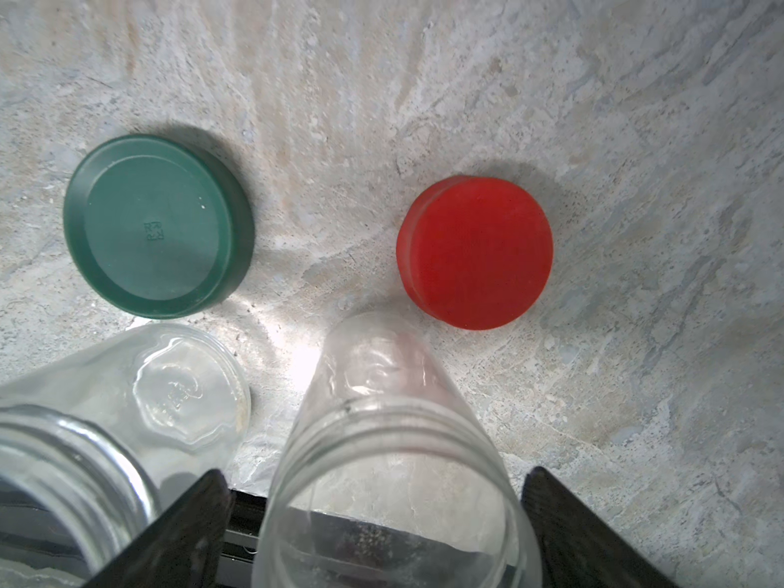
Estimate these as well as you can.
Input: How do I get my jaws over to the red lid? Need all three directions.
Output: 48mm to the right, 37mm up, 81mm forward.
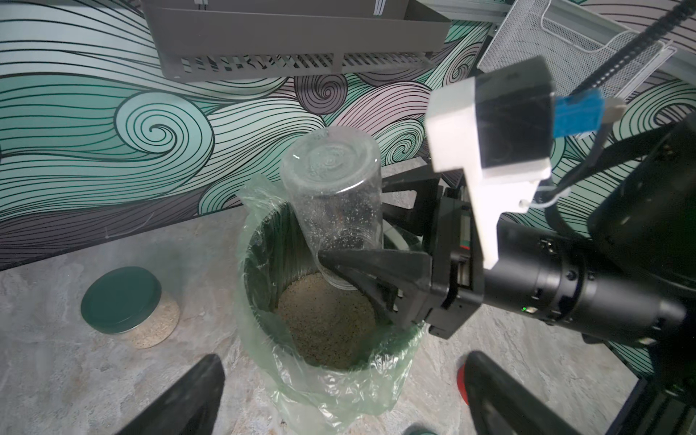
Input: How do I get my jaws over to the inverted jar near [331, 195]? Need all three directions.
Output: 7mm to the left, 37mm up, 71mm forward.
